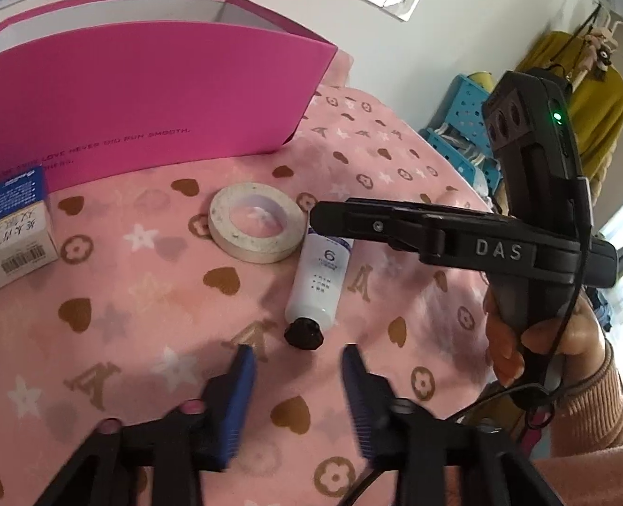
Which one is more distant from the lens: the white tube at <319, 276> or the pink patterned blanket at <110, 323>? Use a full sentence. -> Of the pair the white tube at <319, 276> and the pink patterned blanket at <110, 323>, the one farther out is the white tube.
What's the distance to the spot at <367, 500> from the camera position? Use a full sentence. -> Relative to the camera, the spot at <367, 500> sits at a depth of 10 centimetres.
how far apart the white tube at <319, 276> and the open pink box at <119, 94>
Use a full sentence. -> The straight-line distance between the white tube at <319, 276> and the open pink box at <119, 94> is 15 centimetres.
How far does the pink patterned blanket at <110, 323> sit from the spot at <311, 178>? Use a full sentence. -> The Euclidean distance from the spot at <311, 178> to the pink patterned blanket at <110, 323> measures 18 centimetres.
